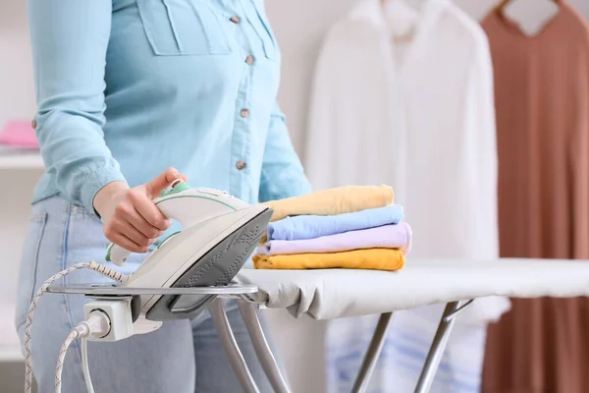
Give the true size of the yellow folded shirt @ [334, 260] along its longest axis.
roughly 0.24 m
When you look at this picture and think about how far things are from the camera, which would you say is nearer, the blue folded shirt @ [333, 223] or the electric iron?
the electric iron
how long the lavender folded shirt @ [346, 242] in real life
roughly 0.25 m
